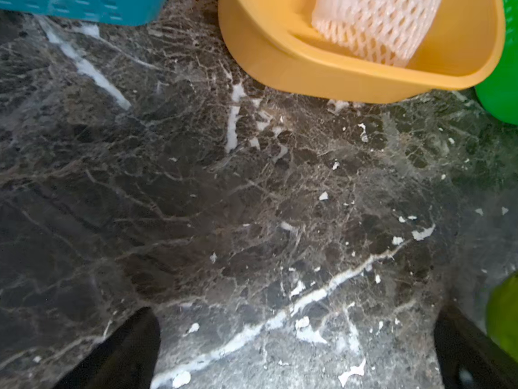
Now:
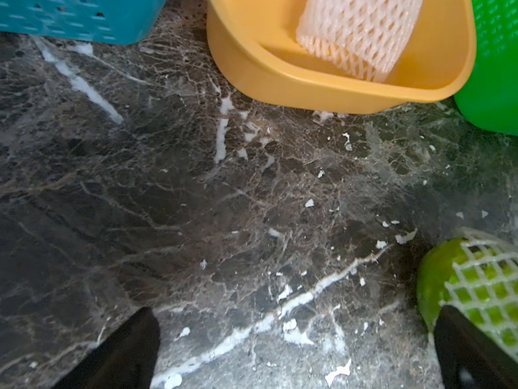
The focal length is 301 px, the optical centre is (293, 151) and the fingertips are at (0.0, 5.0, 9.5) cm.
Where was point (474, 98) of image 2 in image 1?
[496, 90]
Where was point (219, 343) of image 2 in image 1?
[229, 340]
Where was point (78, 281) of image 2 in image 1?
[83, 272]
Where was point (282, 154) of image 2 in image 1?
[296, 144]
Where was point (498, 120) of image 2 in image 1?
out of view
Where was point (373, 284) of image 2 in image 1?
[388, 282]
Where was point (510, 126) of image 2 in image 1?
out of view
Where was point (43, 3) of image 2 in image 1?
out of view
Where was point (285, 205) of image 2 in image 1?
[298, 198]
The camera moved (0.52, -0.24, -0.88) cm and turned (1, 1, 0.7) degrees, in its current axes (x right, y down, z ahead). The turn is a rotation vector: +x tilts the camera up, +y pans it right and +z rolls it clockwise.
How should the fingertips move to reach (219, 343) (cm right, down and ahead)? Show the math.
In image 1: (229, 340)
Lens distortion: small
Without the rotation = (229, 340) rotated by (-1, -1, -0.7) degrees = (225, 349)
Disparity in x = 225 − 219 = 6 px, too small to triangulate
Depth ≈ 15.8 cm
Right of the camera ≈ -3.9 cm
Down from the camera ≈ 9.4 cm
Offset = (right, down, depth) − fingertips = (-3.9, 9.4, 15.8) − (0.0, 5.0, 9.5) = (-3.9, 4.4, 6.3) cm
Would closing now pinch that exact spot? no
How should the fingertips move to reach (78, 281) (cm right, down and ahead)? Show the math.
In image 1: (83, 272)
Lens distortion: small
Without the rotation = (83, 272) rotated by (-1, -1, -0.7) degrees = (75, 282)
Disparity in x = 75 − 78 = -3 px, too small to triangulate
Depth ≈ 14.1 cm
Right of the camera ≈ -10.1 cm
Down from the camera ≈ 5.7 cm
Offset = (right, down, depth) − fingertips = (-10.1, 5.7, 14.1) − (0.0, 5.0, 9.5) = (-10.1, 0.7, 4.6) cm
Would closing now pinch that exact spot? no
